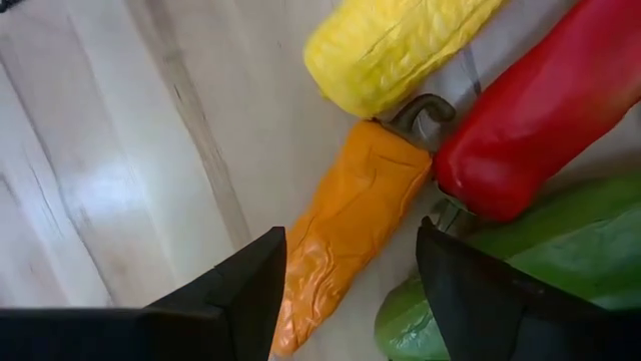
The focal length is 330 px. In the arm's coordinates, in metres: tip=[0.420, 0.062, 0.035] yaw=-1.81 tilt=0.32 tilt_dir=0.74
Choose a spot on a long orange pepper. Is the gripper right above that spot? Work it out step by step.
Long orange pepper: pixel (350, 217)
Spot straight below the gripper: (358, 230)
Offset right in the image ~ -0.003 m
Offset up in the image ~ 0.004 m
Image right, in the arm's axes = (cos(yaw), sin(yaw)) = (cos(-1.81), sin(-1.81)) = (-0.237, -0.972)
Image up, in the arm's axes = (-sin(yaw), cos(yaw)) = (0.972, -0.237)
Move = offset right * image right + offset up * image up = -0.003 * (-0.237, -0.972) + 0.004 * (0.972, -0.237) = (0.005, 0.002) m
Target = tip + move = (0.420, 0.062) + (0.005, 0.002) = (0.425, 0.064) m
Length of the move = sqrt(0.005**2 + 0.002**2) = 0.005 m
Lined up (within 0.02 m)? 0.005 < 0.02, so yes
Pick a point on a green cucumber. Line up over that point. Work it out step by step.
Green cucumber: pixel (581, 256)
Spot straight below the gripper: (358, 230)
Offset right in the image ~ 0.071 m
Offset up in the image ~ -0.003 m
Image right, in the arm's axes = (cos(yaw), sin(yaw)) = (cos(-1.81), sin(-1.81)) = (-0.237, -0.972)
Image up, in the arm's axes = (-sin(yaw), cos(yaw)) = (0.972, -0.237)
Move = offset right * image right + offset up * image up = 0.071 * (-0.237, -0.972) + (-0.003) * (0.972, -0.237) = (-0.020, -0.068) m
Target = tip + move = (0.420, 0.062) + (-0.020, -0.068) = (0.400, -0.006) m
Length of the move = sqrt((-0.020)**2 + (-0.068)**2) = 0.071 m
Lined up to begin with (within 0.02 m)? 0.071 >= 0.02, so no
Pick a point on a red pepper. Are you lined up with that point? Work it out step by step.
Red pepper: pixel (542, 110)
Spot straight below the gripper: (358, 230)
Offset right in the image ~ 0.055 m
Offset up in the image ~ 0.042 m
Image right, in the arm's axes = (cos(yaw), sin(yaw)) = (cos(-1.81), sin(-1.81)) = (-0.237, -0.972)
Image up, in the arm's axes = (-sin(yaw), cos(yaw)) = (0.972, -0.237)
Move = offset right * image right + offset up * image up = 0.055 * (-0.237, -0.972) + 0.042 * (0.972, -0.237) = (0.028, -0.063) m
Target = tip + move = (0.420, 0.062) + (0.028, -0.063) = (0.448, -0.001) m
Length of the move = sqrt(0.028**2 + (-0.063)**2) = 0.069 m
Lined up (within 0.02 m)? 0.069 >= 0.02, so no
